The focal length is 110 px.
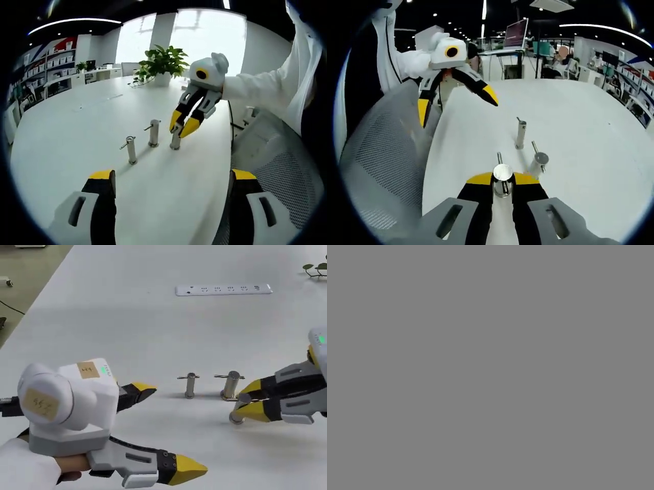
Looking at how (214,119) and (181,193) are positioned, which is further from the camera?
(214,119)

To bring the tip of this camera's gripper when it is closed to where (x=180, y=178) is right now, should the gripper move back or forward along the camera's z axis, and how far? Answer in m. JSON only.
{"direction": "forward", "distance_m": 0.076}

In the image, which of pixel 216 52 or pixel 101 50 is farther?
pixel 101 50

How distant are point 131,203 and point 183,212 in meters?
0.09

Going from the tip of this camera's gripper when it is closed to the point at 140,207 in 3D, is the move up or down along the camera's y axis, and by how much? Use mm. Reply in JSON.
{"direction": "down", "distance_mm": 72}

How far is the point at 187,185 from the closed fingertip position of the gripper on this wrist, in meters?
0.09

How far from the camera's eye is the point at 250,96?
0.778 ft

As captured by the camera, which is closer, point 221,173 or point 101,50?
point 221,173

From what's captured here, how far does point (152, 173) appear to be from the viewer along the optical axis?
0.19 m

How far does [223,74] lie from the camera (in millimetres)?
194

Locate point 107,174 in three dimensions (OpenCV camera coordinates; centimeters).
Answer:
(-5.8, 4.6, 8.2)

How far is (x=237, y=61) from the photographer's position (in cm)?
168.5

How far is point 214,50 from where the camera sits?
1802mm

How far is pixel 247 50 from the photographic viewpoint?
140.6cm

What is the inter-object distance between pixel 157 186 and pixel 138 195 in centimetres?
3.9

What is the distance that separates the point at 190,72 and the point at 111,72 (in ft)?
10.75

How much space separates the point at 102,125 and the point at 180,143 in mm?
243

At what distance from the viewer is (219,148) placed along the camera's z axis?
28.8cm

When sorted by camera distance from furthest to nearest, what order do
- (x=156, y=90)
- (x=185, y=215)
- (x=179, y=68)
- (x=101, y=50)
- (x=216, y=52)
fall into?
(x=101, y=50) > (x=216, y=52) > (x=179, y=68) > (x=156, y=90) > (x=185, y=215)

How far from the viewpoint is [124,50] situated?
2.93 metres

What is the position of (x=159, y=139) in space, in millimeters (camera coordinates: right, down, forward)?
(-29, 39, 283)

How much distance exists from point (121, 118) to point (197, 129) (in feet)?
0.86

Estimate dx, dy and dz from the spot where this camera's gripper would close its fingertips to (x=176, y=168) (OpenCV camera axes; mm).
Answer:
(10, 32, 97)

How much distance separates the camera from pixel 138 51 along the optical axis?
2728mm

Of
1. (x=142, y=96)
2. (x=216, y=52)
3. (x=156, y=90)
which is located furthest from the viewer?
(x=216, y=52)

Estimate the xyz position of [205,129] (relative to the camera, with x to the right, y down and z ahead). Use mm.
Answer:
(124, 17, 366)

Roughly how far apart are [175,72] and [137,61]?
279.2 cm
